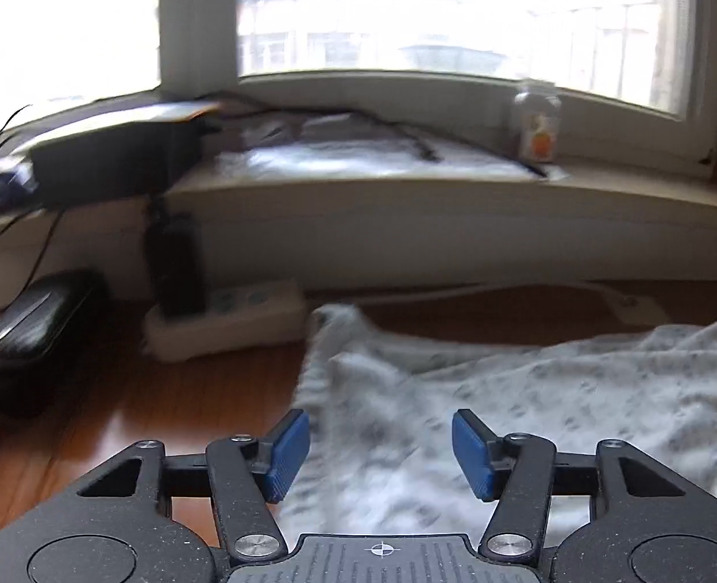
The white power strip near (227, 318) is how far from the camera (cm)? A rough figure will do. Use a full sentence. In this image, the depth of the white power strip near (227, 318) is roughly 31 centimetres.
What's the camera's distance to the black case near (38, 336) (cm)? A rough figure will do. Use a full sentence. Along the camera's viewing axis, the black case near (38, 336) is 24 centimetres out.
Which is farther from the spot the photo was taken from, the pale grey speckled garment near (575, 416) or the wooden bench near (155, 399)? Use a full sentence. Between the pale grey speckled garment near (575, 416) and the wooden bench near (155, 399), the one lying at greater depth is the wooden bench.
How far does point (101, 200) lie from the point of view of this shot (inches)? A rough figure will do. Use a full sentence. The distance from the camera to point (101, 200) is 12 inches.
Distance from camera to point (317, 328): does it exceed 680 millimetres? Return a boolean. False
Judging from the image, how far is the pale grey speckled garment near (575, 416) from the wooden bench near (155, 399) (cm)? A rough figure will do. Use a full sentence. The Euclidean distance from the pale grey speckled garment near (575, 416) to the wooden bench near (155, 399) measures 29 centimetres.
